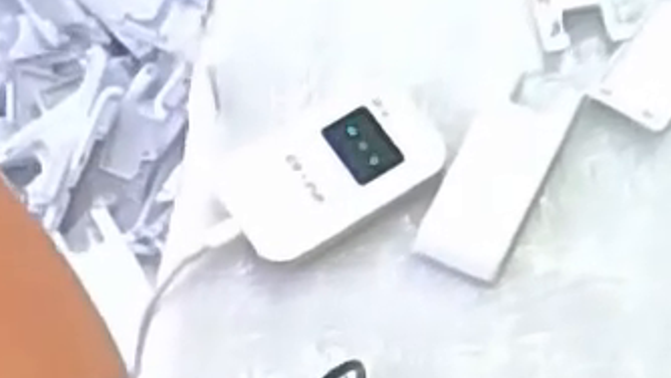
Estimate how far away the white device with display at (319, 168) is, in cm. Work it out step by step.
Edge pixels: (235, 228), (428, 117)
Real size ≈ 10.1 cm
Size in the image = sqrt((428 - 235)^2 + (228 - 117)^2) = 223 px
Focal length ≈ 1240 px
Depth = focal length * real size / size in the image = 1240 * 10.1 / 223 = 56.2 cm
